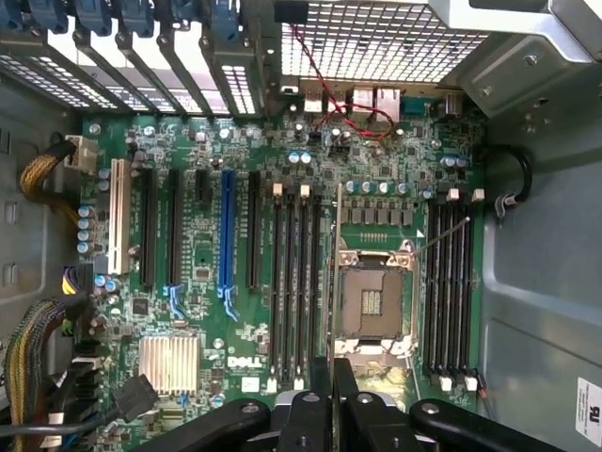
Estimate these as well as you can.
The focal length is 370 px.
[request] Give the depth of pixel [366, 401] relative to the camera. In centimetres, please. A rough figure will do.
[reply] About 10 centimetres.
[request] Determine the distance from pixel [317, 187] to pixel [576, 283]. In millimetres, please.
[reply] About 170 millimetres.
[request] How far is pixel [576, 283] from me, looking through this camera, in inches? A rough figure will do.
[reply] About 8 inches.
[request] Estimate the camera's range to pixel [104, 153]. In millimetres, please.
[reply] About 288 millimetres.
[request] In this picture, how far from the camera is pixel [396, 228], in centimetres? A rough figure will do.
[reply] About 30 centimetres.
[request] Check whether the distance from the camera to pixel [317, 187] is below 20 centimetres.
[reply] Nope.
